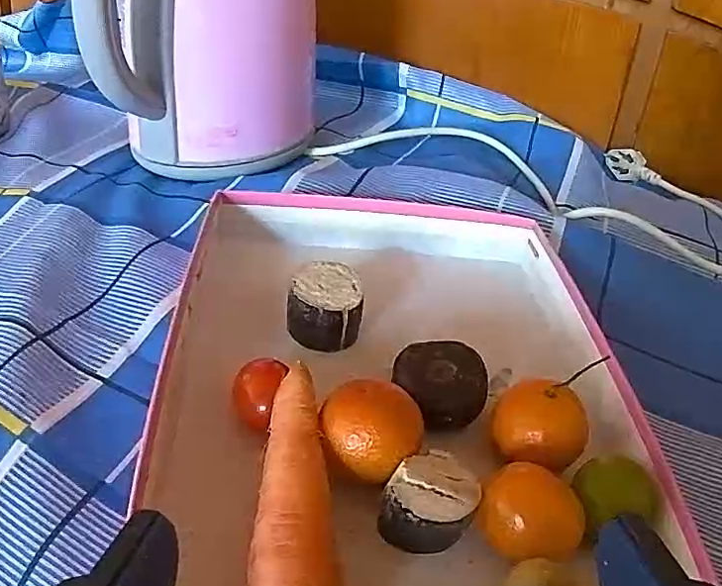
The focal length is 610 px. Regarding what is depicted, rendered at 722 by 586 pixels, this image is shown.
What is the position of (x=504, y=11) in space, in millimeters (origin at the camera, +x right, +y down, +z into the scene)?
(125, -255, 494)

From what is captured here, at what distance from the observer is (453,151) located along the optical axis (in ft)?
1.557

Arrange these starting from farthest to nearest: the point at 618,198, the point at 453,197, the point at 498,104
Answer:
the point at 498,104, the point at 618,198, the point at 453,197

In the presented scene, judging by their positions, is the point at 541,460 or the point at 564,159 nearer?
the point at 541,460

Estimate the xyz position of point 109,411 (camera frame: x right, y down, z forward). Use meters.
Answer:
(-0.105, 0.048, 0.235)

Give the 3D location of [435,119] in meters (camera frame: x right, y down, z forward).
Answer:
(0.066, -0.159, 0.535)

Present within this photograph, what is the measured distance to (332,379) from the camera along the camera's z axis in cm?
26.2

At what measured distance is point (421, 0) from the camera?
0.514m

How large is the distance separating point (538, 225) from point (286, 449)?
0.248m

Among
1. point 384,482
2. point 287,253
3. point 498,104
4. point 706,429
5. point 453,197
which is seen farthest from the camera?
point 498,104

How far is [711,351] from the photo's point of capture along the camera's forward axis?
32.2 centimetres

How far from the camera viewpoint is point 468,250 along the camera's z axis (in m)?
0.352

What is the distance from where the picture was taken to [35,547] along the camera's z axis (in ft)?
0.576

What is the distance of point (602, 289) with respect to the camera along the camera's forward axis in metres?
0.352

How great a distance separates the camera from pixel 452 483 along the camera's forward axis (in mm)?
196

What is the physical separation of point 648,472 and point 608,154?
389mm

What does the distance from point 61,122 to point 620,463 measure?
0.511 metres

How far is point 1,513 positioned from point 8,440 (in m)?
0.034

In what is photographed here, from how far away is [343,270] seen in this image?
0.927 feet

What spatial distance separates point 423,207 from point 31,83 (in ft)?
1.549

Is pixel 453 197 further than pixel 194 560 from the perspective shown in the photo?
Yes

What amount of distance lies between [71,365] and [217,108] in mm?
204

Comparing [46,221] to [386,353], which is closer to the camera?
[386,353]
